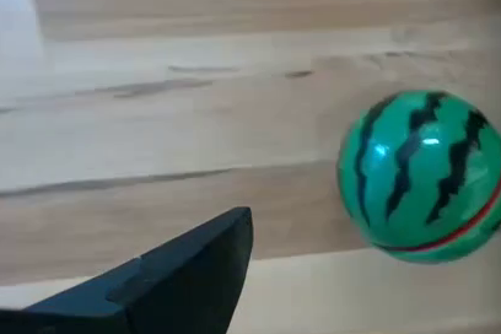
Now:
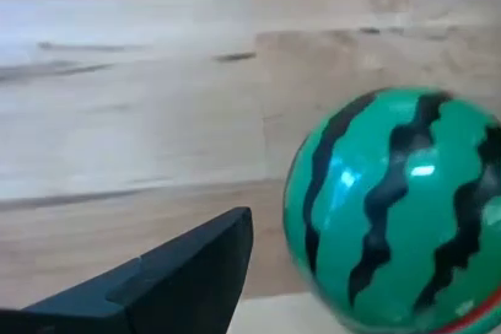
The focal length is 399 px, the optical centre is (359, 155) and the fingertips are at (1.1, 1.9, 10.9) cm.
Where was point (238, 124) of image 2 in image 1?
[299, 121]
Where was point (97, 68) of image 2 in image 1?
[204, 83]
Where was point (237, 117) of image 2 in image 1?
[298, 116]
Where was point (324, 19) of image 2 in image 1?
[360, 46]
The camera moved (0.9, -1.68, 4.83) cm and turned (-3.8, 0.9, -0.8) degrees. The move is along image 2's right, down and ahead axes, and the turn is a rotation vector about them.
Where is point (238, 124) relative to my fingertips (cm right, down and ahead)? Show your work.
Same point in image 1: (299, 121)
Lens distortion: small
Corrected for the turn = (299, 121) rotated by (3.8, -0.9, 0.8) degrees = (293, 93)
Shift in x = 293 - 238 = 55 px
Pixels from centre = 293 - 359 = -66 px
Depth = (focal length * move right - pixels from centre * move ahead) / shift = (399 * 0.9 - (-66) * 4.83) / 55 = (359.1 - (-318.78)) / 55 = 677.88 / 55 = 12.3 cm
Right of the camera = (x - centre x) * depth / focal length = (238 - 359) * 12.3 / 399 = -3.7 cm
Down from the camera = (y - centre y) * depth / focal length = (124 - 155) * 12.3 / 399 = -1.0 cm
From the fingertips = (right, down, depth) - fingertips = (-3.7, -1.0, 12.3) - (1.1, 1.9, 10.9) = (-4.8, -2.9, 1.4) cm
Between the fingers? no
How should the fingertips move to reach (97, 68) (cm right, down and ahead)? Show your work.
Same point in image 1: (204, 83)
Lens distortion: small
Corrected for the turn = (204, 83) rotated by (3.8, -0.9, 0.8) degrees = (196, 52)
Shift in x = 196 - 97 = 99 px
Pixels from centre = 196 - 359 = -163 px
Depth = (focal length * move right - pixels from centre * move ahead) / shift = (399 * 0.9 - (-163) * 4.83) / 99 = (359.1 - (-787.29)) / 99 = 1146.39 / 99 = 11.6 cm
Right of the camera = (x - centre x) * depth / focal length = (97 - 359) * 11.6 / 399 = -7.6 cm
Down from the camera = (y - centre y) * depth / focal length = (68 - 155) * 11.6 / 399 = -2.5 cm
From the fingertips = (right, down, depth) - fingertips = (-7.6, -2.5, 11.6) - (1.1, 1.9, 10.9) = (-8.7, -4.4, 0.7) cm
Between the fingers? no
